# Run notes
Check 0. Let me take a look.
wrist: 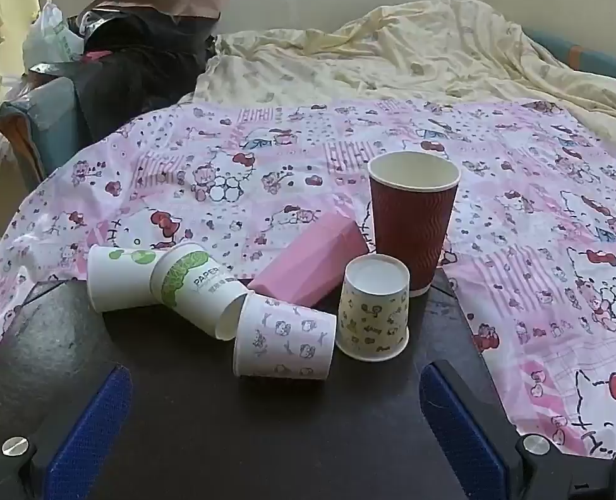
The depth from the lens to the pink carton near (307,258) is 354 millimetres.
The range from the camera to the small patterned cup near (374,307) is 296 millimetres.
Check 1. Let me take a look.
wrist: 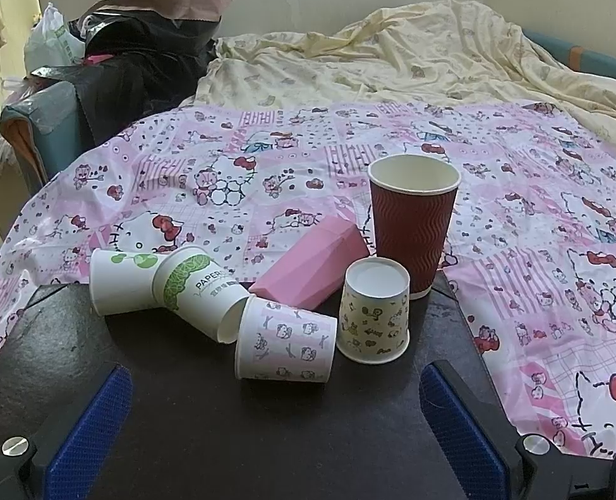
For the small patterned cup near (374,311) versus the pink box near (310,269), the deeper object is the pink box.
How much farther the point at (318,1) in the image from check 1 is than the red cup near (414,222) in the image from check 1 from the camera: 1106 millimetres.
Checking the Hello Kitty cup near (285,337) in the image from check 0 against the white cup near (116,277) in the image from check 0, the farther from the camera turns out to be the white cup.
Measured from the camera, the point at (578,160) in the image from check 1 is 618 millimetres away.
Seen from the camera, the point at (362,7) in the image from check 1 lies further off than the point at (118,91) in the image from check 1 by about 618 millimetres.
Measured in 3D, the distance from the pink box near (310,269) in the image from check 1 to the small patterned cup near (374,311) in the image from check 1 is 80 millimetres.
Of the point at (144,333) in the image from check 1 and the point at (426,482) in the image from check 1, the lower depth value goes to the point at (426,482) in the image from check 1.
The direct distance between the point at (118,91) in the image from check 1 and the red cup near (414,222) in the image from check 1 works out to 839 millimetres.
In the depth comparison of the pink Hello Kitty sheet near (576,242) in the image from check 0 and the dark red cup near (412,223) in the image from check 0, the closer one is the dark red cup.
